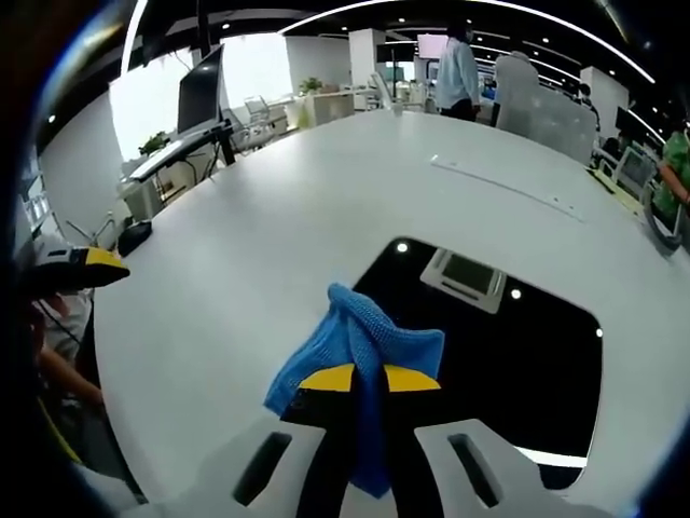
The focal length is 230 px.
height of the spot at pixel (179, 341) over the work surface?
0 mm.
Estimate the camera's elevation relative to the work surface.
143 mm.
